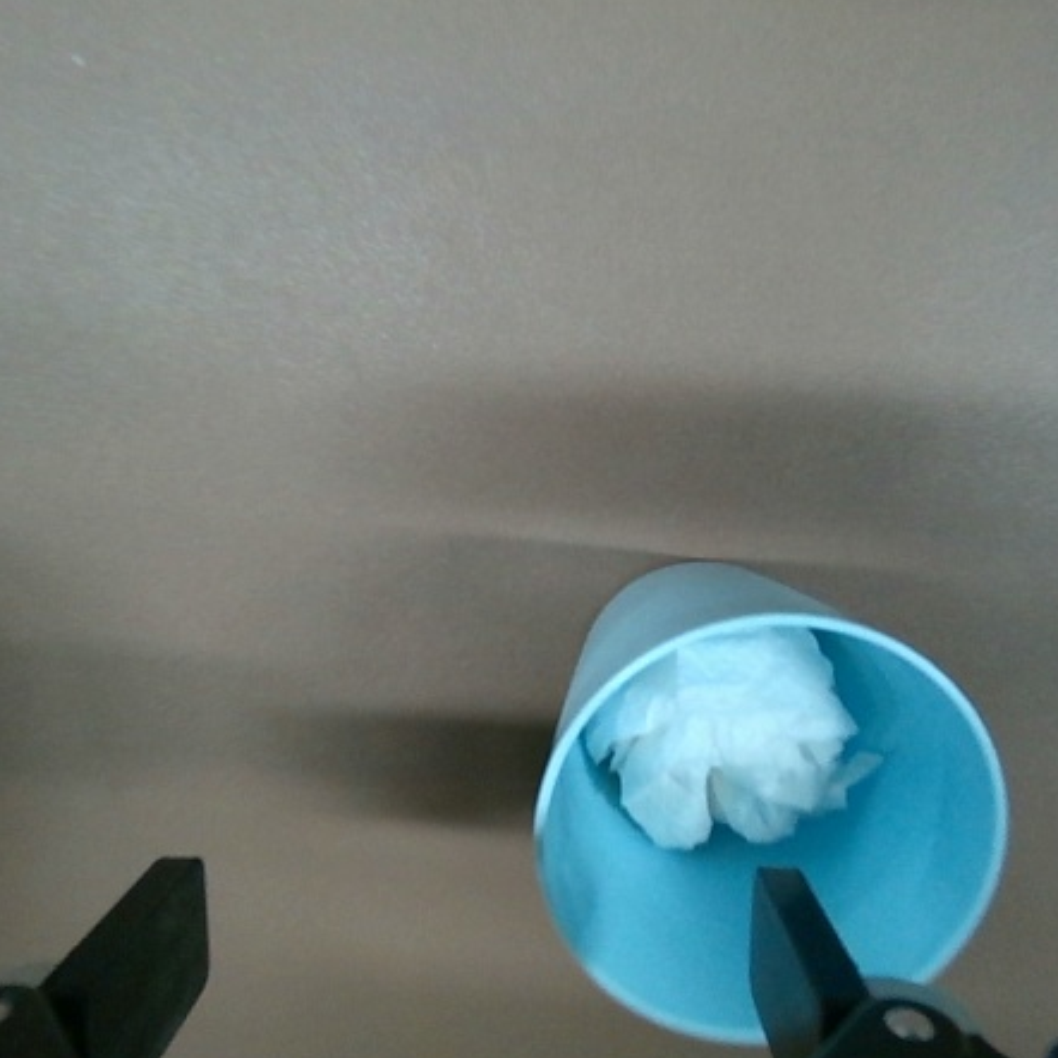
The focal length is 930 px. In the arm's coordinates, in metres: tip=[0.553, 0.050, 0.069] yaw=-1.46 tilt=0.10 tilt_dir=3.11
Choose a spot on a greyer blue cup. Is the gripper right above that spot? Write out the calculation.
Greyer blue cup: at (901, 867)
Spot straight below the gripper: (502, 758)
Error right in the image: about 0.079 m
Error up in the image: about 0.001 m
Image right, in the arm's axes = (cos(yaw), sin(yaw)) = (cos(-1.46), sin(-1.46)) = (0.111, -0.994)
Image up, in the arm's axes = (-sin(yaw), cos(yaw)) = (0.994, 0.111)
Move = error right * image right + error up * image up = 0.079 * (0.111, -0.994) + 0.001 * (0.994, 0.111) = (0.010, -0.078) m
New position = tip + move = (0.553, 0.050) + (0.010, -0.078) = (0.563, -0.028) m
Distance to move = sqrt(0.010^2 + (-0.078)^2) = 0.079 m
Lined up (within 0.02 m)? 0.079 >= 0.02, so no
